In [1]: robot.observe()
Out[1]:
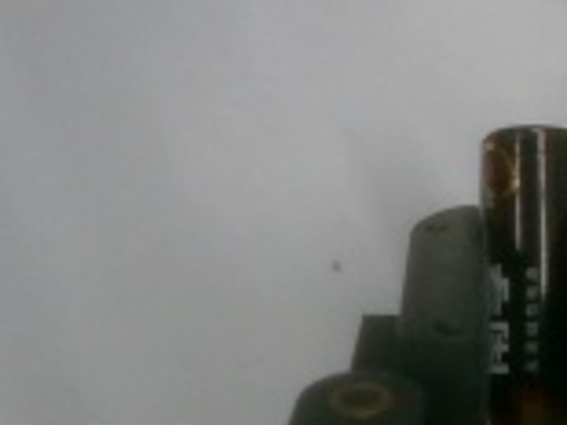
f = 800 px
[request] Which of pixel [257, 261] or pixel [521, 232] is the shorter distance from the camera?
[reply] pixel [521, 232]
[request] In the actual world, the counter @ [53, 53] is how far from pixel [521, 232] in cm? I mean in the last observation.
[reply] 10.5 cm
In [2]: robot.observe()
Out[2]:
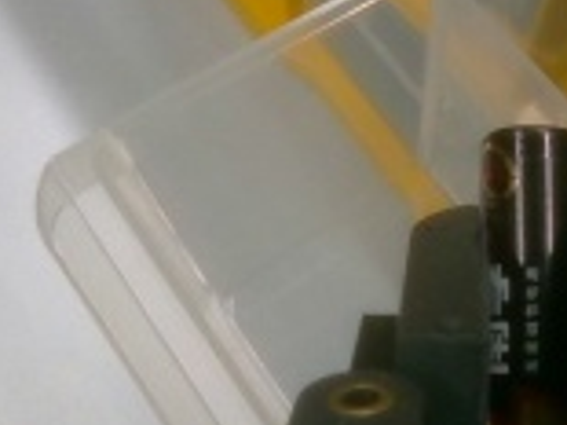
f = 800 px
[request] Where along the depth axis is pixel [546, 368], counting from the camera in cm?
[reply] 8.9 cm
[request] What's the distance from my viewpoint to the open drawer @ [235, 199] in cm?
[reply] 33.6 cm
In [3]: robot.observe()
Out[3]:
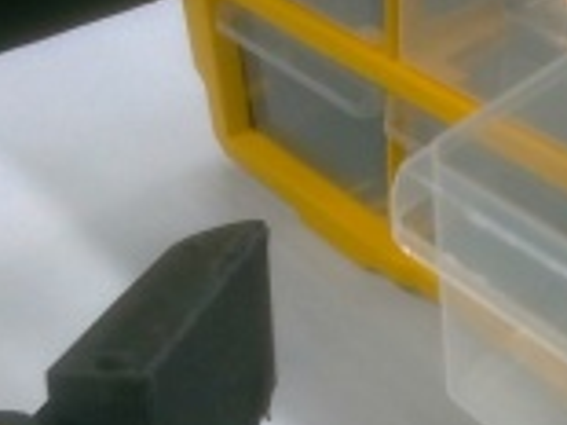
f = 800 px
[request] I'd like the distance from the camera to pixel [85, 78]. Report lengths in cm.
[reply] 55.0 cm
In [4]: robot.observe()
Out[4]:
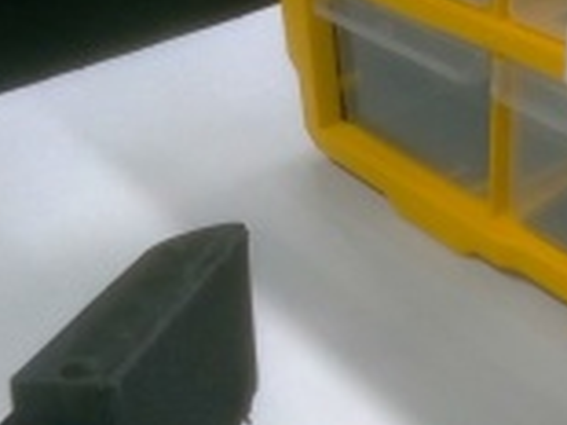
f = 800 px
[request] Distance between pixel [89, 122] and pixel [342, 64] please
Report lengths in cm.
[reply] 17.5 cm
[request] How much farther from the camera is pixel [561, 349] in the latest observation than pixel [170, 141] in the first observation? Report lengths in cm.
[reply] 16.1 cm
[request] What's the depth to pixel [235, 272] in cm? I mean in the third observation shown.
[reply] 9.1 cm
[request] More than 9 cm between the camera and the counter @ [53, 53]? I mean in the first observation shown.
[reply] yes
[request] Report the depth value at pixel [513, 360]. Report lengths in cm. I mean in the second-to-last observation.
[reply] 16.8 cm
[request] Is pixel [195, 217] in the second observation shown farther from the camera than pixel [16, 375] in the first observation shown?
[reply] yes
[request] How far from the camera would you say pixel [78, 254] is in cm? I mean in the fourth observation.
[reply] 41.0 cm
